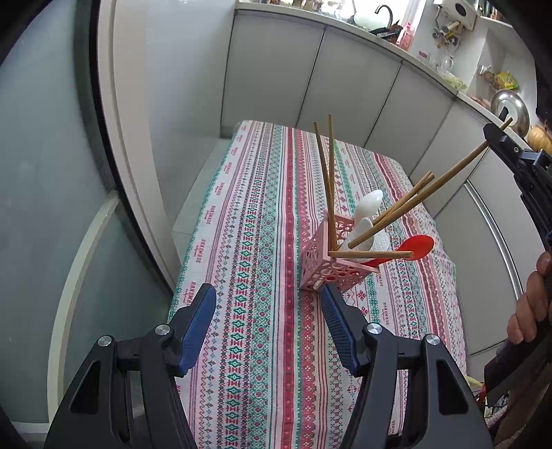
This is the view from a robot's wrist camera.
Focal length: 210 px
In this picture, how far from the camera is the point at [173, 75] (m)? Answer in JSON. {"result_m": 0.391}
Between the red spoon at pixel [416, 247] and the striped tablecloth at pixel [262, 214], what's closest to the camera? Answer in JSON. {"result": "red spoon"}
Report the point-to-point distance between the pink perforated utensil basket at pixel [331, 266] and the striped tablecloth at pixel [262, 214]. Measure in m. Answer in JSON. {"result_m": 0.173}
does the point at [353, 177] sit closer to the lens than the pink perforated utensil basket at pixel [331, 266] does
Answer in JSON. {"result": false}
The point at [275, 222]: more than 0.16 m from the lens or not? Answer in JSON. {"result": true}
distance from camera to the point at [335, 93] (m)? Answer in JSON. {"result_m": 0.836}
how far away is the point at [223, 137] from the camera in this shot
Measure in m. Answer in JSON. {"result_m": 1.103}
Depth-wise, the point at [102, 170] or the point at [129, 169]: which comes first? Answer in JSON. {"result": "point at [102, 170]"}
